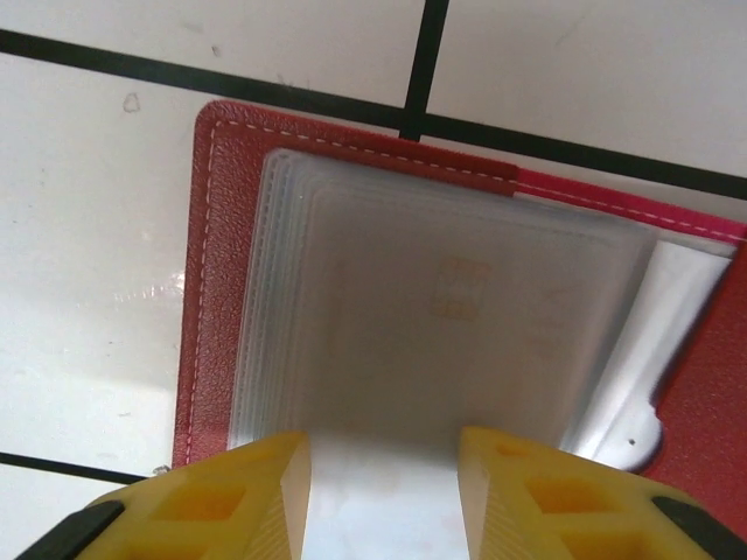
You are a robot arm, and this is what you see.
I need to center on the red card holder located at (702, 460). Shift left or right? My answer: right.
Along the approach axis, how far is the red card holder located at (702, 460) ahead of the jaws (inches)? Approximately 0.2 in.
